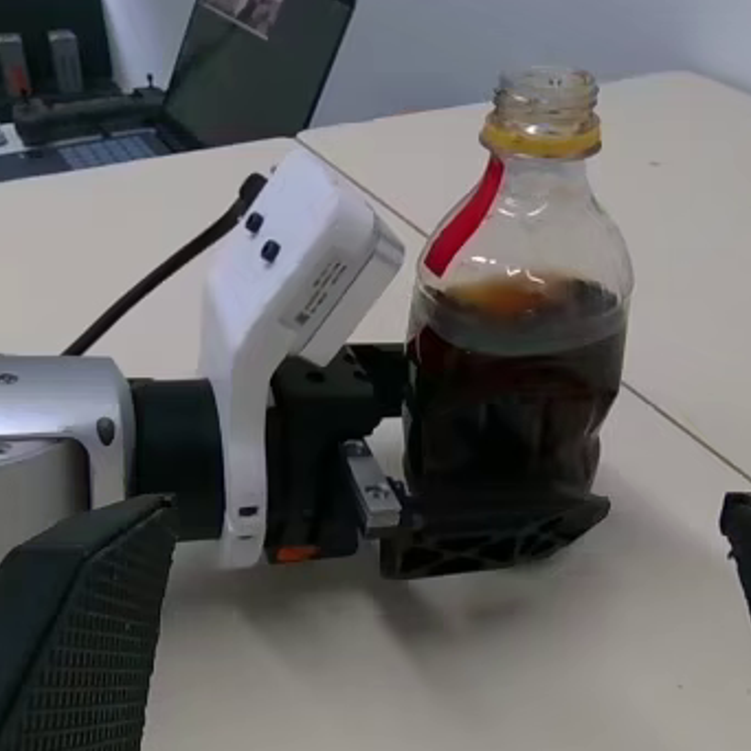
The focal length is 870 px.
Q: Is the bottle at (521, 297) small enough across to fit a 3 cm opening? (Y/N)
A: N
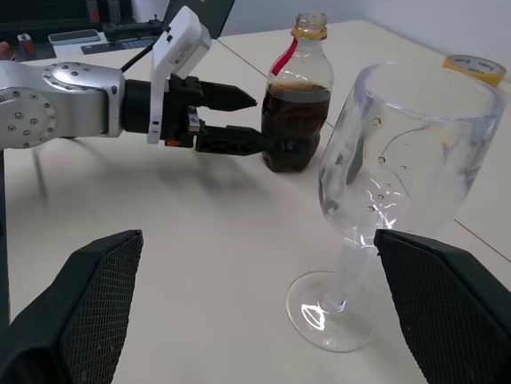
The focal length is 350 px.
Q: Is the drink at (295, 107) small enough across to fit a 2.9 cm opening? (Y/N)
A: N
